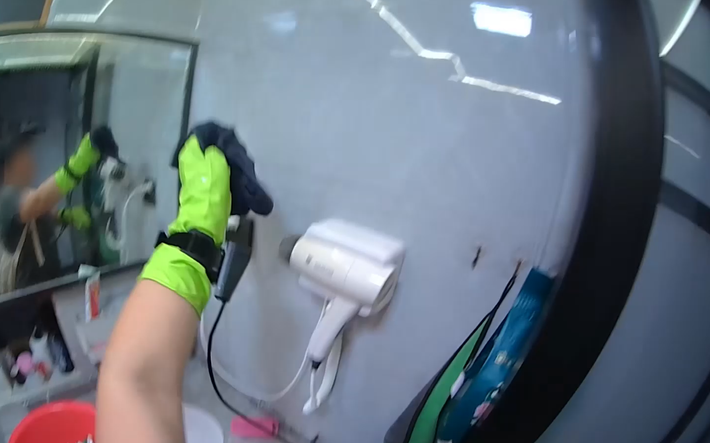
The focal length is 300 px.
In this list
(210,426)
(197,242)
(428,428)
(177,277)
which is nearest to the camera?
(177,277)

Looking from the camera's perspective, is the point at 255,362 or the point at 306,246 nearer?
the point at 306,246

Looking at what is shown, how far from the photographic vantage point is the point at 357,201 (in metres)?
0.471

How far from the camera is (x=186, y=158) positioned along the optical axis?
33.5cm

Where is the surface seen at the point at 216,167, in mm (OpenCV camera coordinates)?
(-166, -68, 339)

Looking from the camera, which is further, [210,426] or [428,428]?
[210,426]

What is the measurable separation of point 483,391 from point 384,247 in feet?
0.791

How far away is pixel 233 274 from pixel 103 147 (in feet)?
2.847

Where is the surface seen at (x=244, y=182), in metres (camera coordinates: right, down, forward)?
(-0.137, -0.050, 0.360)

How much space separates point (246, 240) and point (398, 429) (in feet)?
1.550

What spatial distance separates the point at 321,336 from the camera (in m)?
0.445

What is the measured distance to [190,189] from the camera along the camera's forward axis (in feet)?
1.043

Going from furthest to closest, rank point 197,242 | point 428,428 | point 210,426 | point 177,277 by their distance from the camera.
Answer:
point 210,426 → point 428,428 → point 197,242 → point 177,277

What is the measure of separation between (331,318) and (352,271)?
0.089 meters

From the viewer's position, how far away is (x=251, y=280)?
604mm

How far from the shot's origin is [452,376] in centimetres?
39.5

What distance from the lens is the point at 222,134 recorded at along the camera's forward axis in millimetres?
385

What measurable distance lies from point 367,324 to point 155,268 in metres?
0.356

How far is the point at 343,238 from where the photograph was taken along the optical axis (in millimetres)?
430

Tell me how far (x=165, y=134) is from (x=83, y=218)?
682 mm

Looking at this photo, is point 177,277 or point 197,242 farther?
point 197,242

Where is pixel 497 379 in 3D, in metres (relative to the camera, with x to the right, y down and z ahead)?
(0.192, 0.196, 0.321)

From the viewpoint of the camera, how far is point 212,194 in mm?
324
